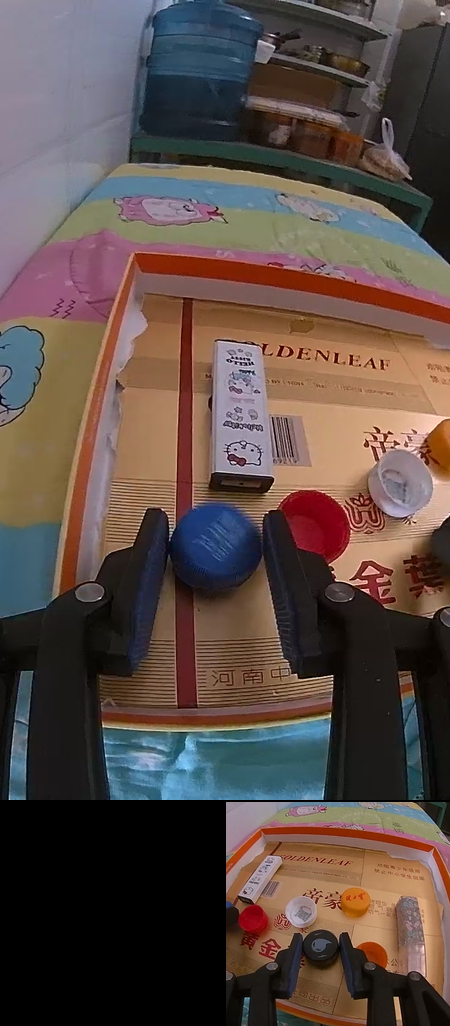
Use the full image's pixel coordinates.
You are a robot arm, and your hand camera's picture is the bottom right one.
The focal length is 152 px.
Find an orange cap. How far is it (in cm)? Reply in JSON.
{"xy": [373, 954], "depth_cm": 11.9}
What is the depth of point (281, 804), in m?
0.445
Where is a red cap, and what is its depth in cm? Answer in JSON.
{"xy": [253, 919], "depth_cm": 15.1}
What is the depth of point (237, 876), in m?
0.210
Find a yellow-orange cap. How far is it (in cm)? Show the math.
Position in the image: (355, 901)
Edges: (340, 902), (370, 902)
Apparent size = 370 - 340 = 30 px
True size ~ 3.0 cm
Depth = focal length * true size / apparent size = 152 * 3.0 / 30 = 15.2 cm
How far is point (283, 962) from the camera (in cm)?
8.4
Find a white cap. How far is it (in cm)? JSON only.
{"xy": [301, 912], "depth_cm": 15.1}
